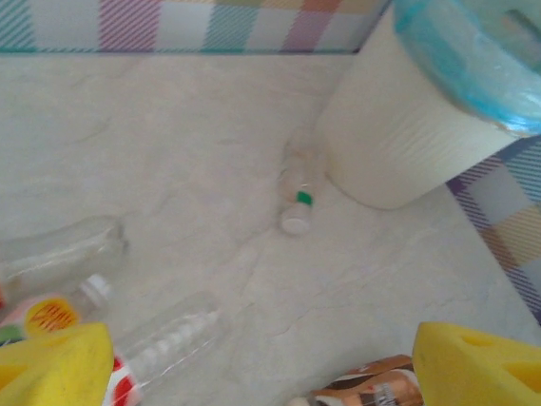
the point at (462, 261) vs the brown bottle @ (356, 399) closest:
the brown bottle @ (356, 399)
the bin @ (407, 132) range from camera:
18.8 inches
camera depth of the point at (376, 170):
21.5 inches
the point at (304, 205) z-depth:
19.8 inches
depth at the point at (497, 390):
2.5 inches
